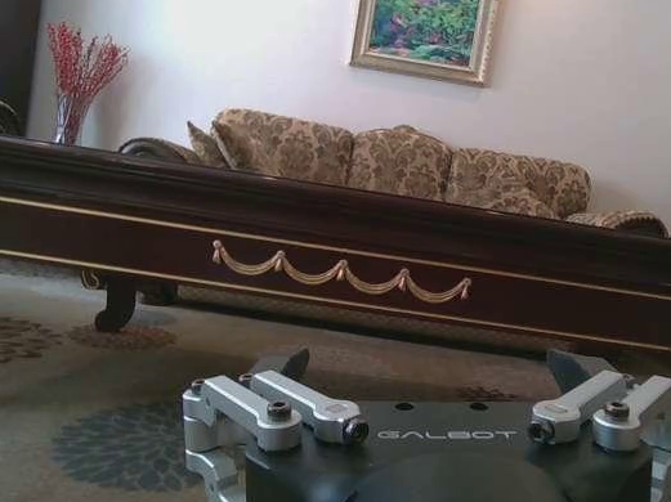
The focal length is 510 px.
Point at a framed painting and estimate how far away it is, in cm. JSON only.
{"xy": [425, 17], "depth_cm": 291.3}
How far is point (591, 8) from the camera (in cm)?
294.3
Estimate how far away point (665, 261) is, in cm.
88.0
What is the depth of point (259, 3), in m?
2.895
